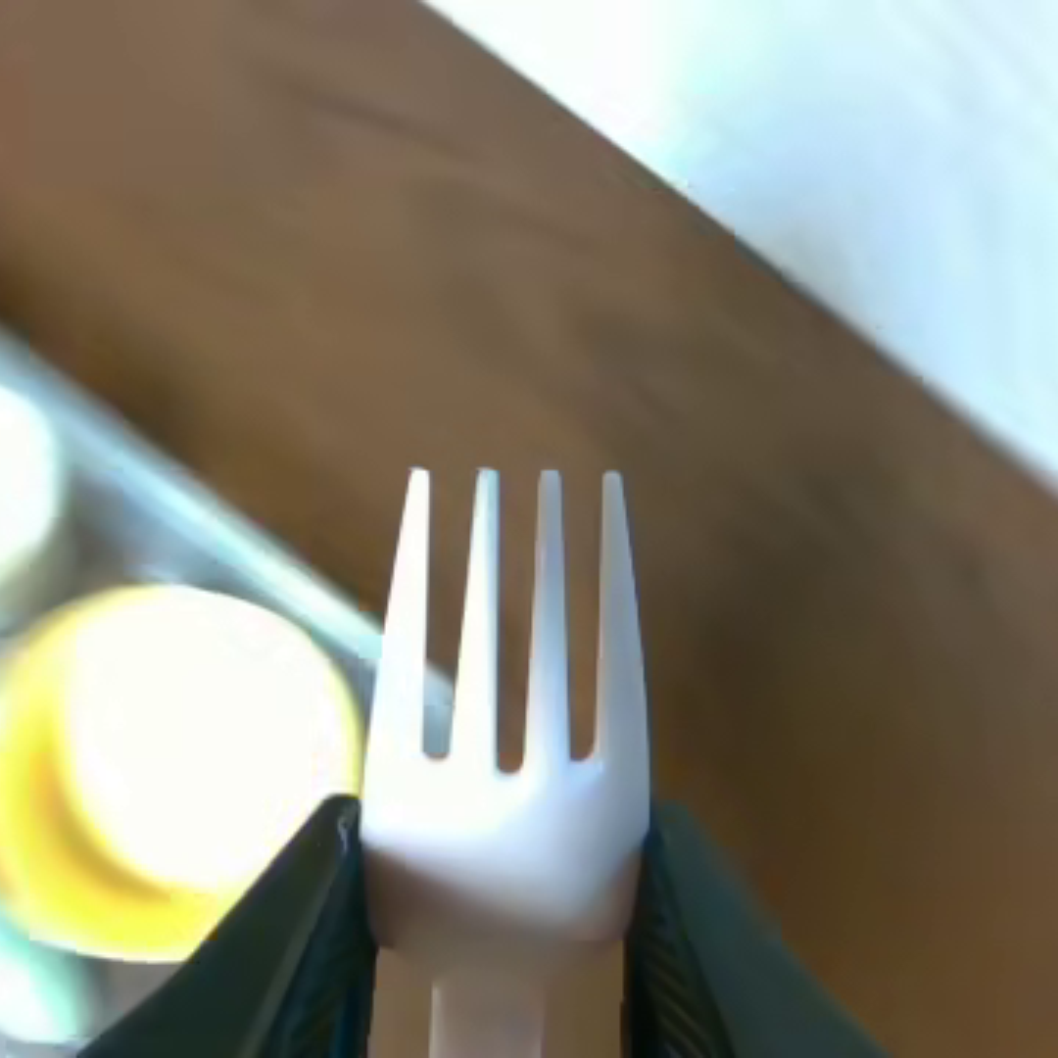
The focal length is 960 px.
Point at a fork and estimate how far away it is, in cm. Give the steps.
Location: (504, 847)
Endpoints: (365, 764), (648, 764)
Size in the image = 648 - 365 = 283 px
Real size ≈ 2.5 cm
Distance from the camera = focal length · real size / size in the image = 960 · 2.5 / 283 = 8.5 cm
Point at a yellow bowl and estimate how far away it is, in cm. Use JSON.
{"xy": [83, 894], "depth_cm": 29.8}
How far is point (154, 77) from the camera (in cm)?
45.8
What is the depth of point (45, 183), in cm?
42.8
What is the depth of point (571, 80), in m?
0.502
